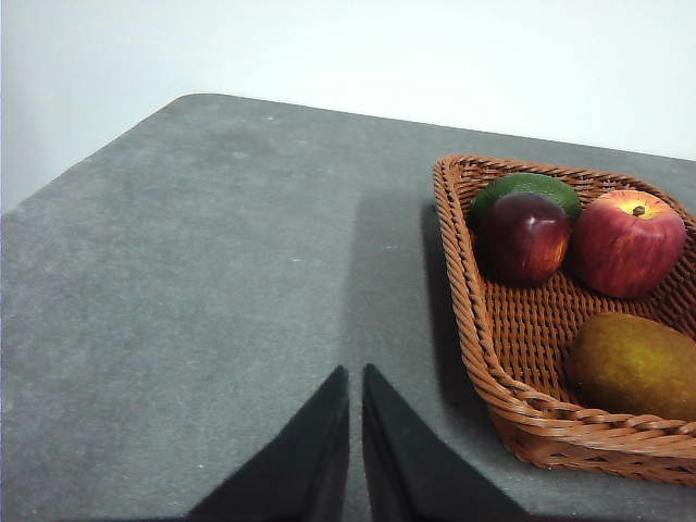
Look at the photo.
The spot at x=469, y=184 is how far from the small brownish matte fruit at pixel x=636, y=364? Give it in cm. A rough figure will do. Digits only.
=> 22
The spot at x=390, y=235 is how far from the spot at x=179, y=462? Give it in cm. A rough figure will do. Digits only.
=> 25
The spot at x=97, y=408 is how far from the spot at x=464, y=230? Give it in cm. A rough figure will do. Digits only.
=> 24
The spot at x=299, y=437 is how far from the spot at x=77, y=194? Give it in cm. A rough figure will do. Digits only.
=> 40
